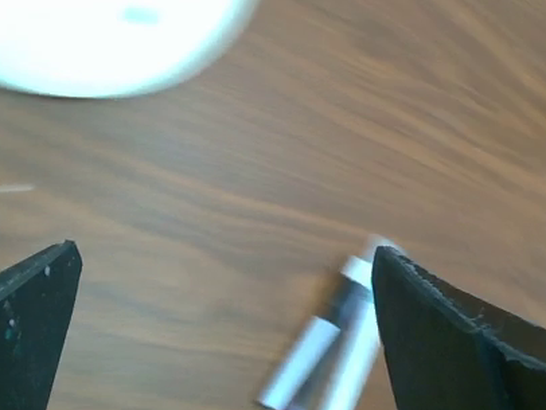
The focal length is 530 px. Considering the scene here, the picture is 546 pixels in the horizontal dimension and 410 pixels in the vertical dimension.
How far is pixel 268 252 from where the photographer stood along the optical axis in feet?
1.117

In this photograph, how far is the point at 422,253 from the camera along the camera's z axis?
1.349 feet

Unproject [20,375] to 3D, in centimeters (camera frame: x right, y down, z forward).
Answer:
(-5.4, 3.6, 11.1)

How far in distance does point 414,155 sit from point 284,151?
11.5 centimetres

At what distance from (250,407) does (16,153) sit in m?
0.213

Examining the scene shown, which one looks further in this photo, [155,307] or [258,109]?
[258,109]

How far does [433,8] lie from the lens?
0.394 metres

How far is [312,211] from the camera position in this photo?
355mm

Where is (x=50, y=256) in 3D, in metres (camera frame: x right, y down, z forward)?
(-0.056, 0.013, 0.130)

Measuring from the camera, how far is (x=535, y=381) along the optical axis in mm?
69

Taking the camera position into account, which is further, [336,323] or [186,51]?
[336,323]

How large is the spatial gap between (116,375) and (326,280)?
0.149m

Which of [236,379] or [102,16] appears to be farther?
[236,379]

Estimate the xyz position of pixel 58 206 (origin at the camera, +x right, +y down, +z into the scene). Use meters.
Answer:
(-0.113, 0.001, 0.272)

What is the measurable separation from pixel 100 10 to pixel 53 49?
0.107ft

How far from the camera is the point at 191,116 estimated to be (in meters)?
0.304

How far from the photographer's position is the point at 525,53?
451 millimetres

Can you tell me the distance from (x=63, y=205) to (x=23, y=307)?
0.569ft

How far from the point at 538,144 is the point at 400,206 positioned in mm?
171

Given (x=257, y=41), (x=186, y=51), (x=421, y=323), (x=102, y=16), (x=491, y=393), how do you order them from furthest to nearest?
(x=257, y=41) > (x=186, y=51) > (x=102, y=16) > (x=421, y=323) > (x=491, y=393)

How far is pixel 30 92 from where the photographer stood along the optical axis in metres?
0.259

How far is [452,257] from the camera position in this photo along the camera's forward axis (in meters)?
0.428

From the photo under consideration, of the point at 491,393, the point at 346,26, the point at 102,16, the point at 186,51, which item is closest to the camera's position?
the point at 491,393
